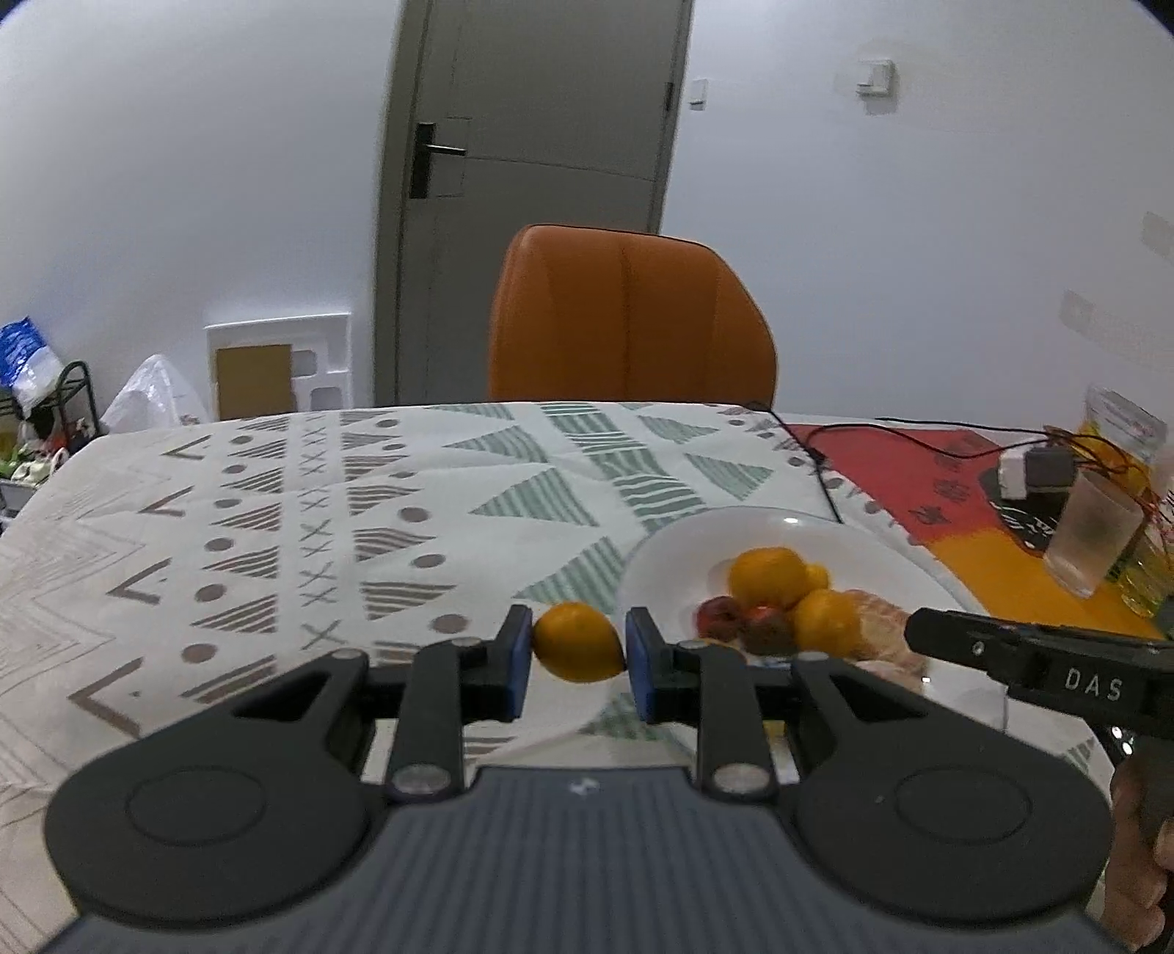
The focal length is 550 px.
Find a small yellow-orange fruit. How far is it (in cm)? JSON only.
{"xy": [579, 650], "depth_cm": 13.3}
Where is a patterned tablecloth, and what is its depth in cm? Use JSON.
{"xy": [308, 514], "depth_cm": 31.1}
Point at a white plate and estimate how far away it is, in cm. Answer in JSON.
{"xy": [664, 561], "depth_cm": 27.0}
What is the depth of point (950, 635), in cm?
16.5
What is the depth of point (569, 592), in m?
0.285
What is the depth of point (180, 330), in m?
1.256
